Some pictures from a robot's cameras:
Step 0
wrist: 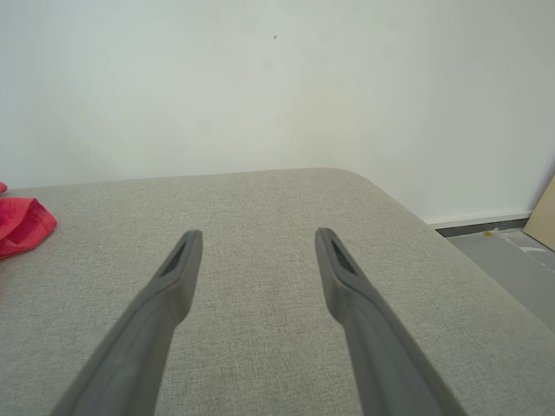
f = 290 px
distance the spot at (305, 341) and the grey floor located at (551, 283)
996 millimetres or so.

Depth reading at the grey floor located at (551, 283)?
Estimated at 822 millimetres.

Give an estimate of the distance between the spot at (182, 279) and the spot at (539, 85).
They're about 1030 millimetres apart.

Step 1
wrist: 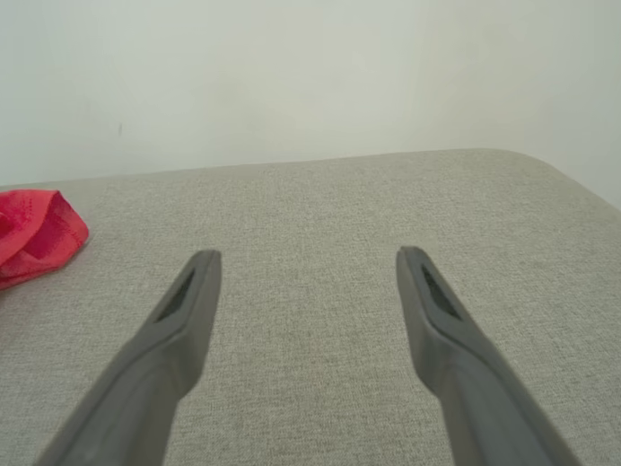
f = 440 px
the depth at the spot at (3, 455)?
The camera is 196 millimetres from the spot at (3, 455).

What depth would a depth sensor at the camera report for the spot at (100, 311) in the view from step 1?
Its depth is about 264 millimetres.

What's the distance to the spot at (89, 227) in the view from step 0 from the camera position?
About 298 millimetres.

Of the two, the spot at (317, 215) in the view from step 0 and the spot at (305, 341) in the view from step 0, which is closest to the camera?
The spot at (305, 341) in the view from step 0 is nearer.

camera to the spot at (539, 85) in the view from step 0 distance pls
Approximately 738 millimetres.

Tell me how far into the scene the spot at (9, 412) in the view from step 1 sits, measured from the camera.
About 212 millimetres from the camera.

